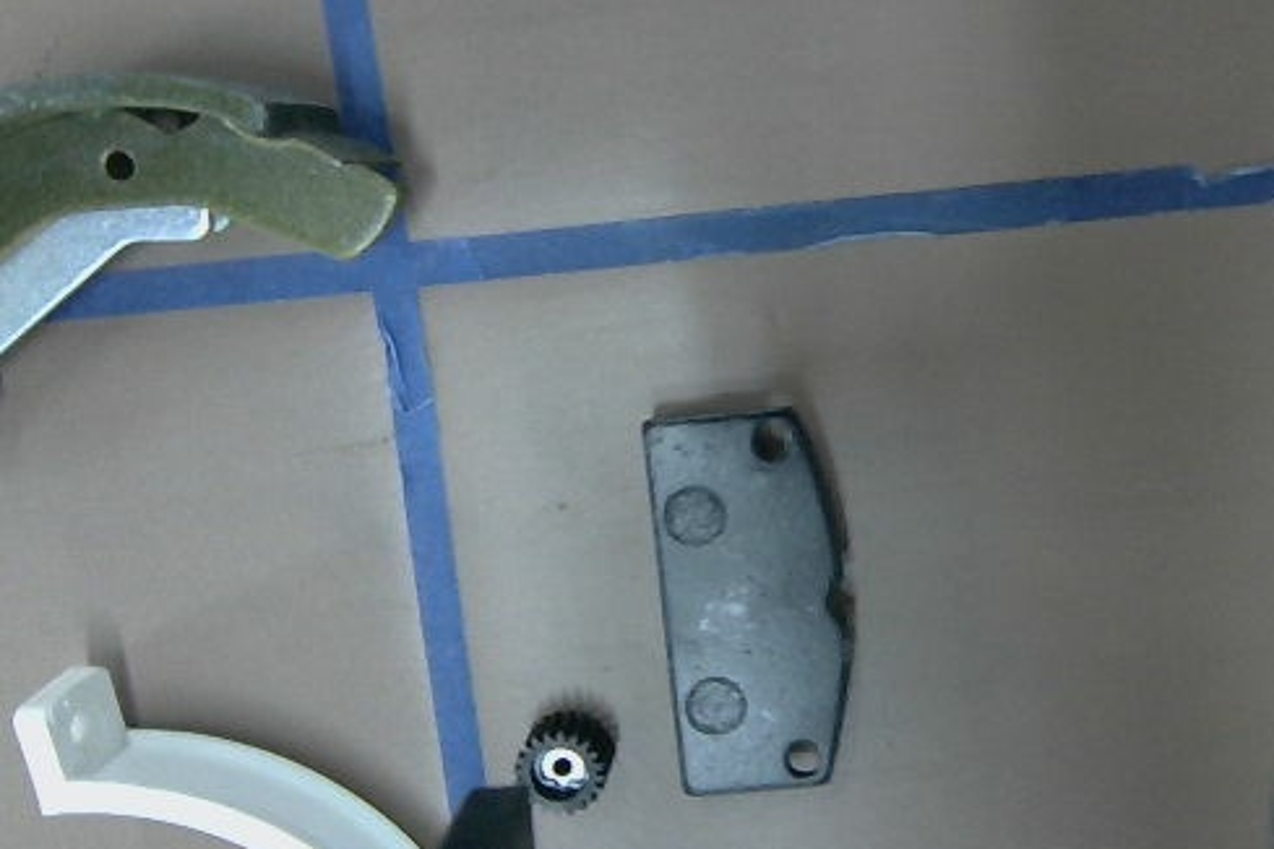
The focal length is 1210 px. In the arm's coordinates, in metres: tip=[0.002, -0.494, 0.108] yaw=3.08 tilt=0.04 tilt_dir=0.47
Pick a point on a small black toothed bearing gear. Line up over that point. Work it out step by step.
Small black toothed bearing gear: pixel (564, 764)
Spot straight below the gripper: (873, 556)
Gap right in the image ≈ -0.073 m
Gap up in the image ≈ -0.048 m
Image right, in the arm's axes = (cos(yaw), sin(yaw)) = (cos(3.08), sin(3.08)) = (-0.998, 0.062)
Image up, in the arm's axes = (-sin(yaw), cos(yaw)) = (-0.062, -0.998)
Move = gap right * image right + gap up * image up = -0.073 * (-0.998, 0.062) + (-0.048) * (-0.062, -0.998) = (0.076, 0.043) m
Target = tip + move = (0.002, -0.494) + (0.076, 0.043) = (0.078, -0.451) m
Length of the move = sqrt(0.076^2 + 0.043^2) = 0.087 m
Lined up to begin with (within 0.02 m)? 0.087 >= 0.02, so no
